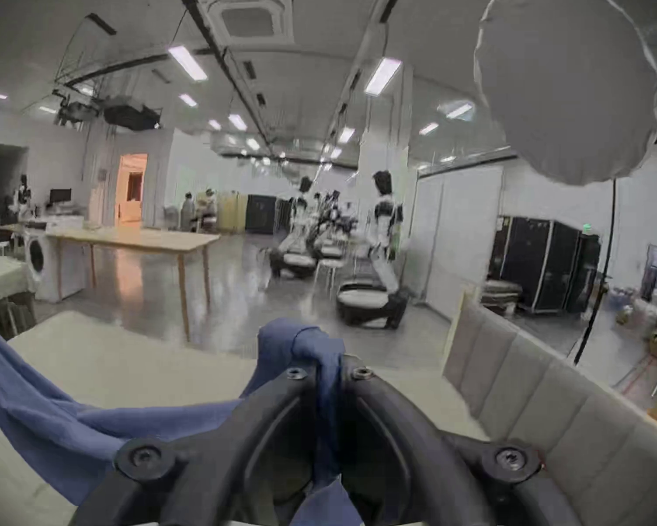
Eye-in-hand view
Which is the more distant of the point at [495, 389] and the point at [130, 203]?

The point at [130, 203] sits farther back.

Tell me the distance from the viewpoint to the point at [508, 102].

2.3 ft or so.

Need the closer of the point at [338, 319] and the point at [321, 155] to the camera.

Looks like the point at [338, 319].

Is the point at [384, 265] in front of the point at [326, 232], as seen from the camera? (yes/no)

yes

